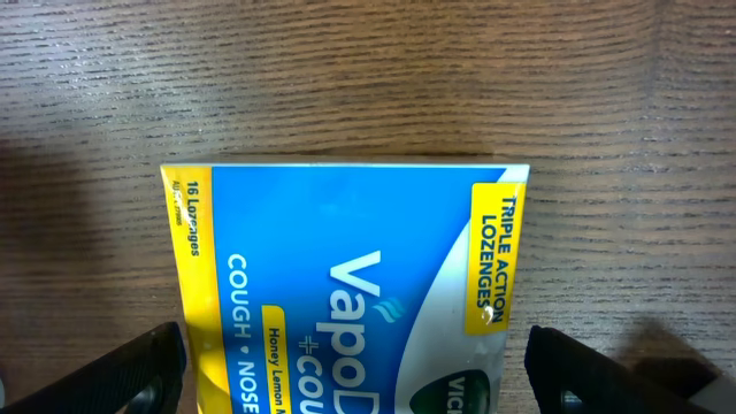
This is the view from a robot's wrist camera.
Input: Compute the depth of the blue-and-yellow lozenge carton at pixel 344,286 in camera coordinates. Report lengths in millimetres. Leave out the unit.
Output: 83
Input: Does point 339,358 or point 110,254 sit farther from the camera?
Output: point 110,254
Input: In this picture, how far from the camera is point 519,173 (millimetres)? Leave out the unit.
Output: 77
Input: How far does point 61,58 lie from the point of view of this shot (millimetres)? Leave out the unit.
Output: 106
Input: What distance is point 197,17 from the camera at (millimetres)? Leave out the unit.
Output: 101
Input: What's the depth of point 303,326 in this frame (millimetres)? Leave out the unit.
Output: 86
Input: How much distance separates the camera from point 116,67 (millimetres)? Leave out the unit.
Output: 105
